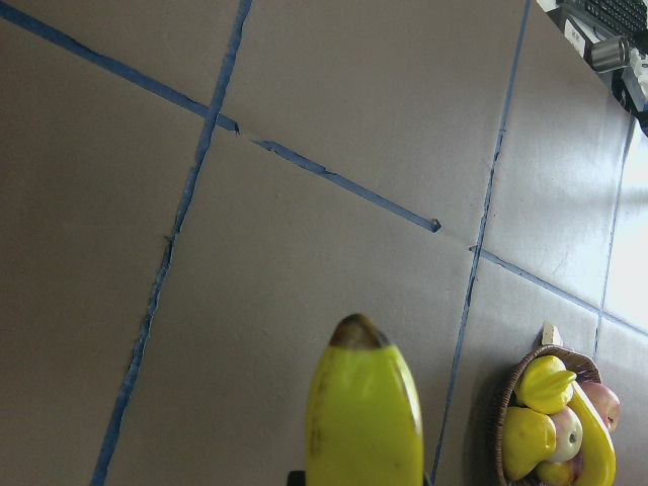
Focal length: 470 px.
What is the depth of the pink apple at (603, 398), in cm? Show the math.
Actual size ≈ 6.6 cm
Opposite edges: (593, 382), (617, 420)
Size in the image = √((617 - 593)² + (420 - 382)²) = 45 px
Depth = focal length · actual size / size in the image = 470 · 6.6 / 45 = 68.9 cm
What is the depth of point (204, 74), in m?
0.39
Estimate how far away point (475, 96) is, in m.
0.61
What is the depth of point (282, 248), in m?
0.44
